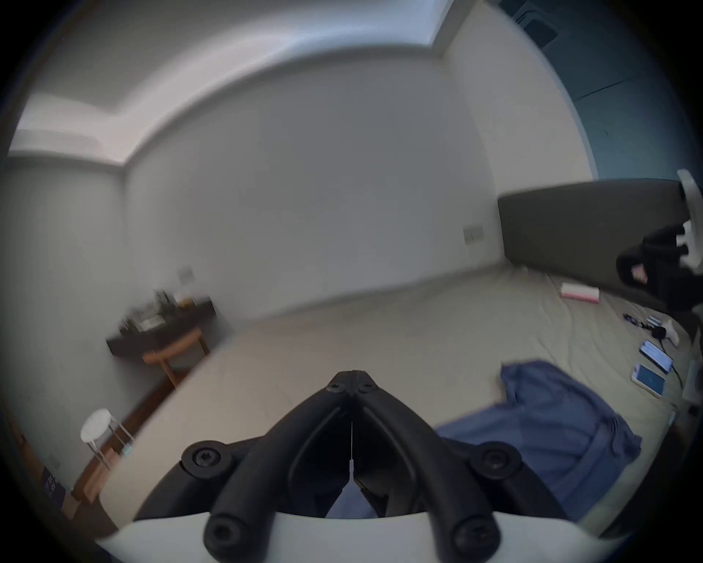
[request] Do you think the surface at x=308, y=174 or the surface at x=242, y=323 is closer to the camera? Answer in JSON.
[reply] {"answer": "surface at x=308, y=174"}
[request] Depth to the surface at x=456, y=242, please. Answer in m. Answer in JSON.
[reply] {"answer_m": 1.31}
[request] what is distance of the surface at x=528, y=297 to the camera
Answer in m. Answer in JSON.
[reply] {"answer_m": 0.73}
[request] Estimate the true distance between the surface at x=296, y=313 and the surface at x=242, y=323. Answer in m. Answer in JSON.
[reply] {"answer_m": 0.49}
[request] Is the surface at x=240, y=327 or the surface at x=425, y=168 the nearer one? Answer in JSON.
[reply] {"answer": "surface at x=425, y=168"}
[request] camera to the surface at x=296, y=313 distance pls
Answer in m. Answer in JSON.
[reply] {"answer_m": 1.34}
[request] What is the true 3D distance from the surface at x=456, y=242 to the surface at x=528, y=297? Answer in m. Answer in JSON.
[reply] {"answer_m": 0.68}
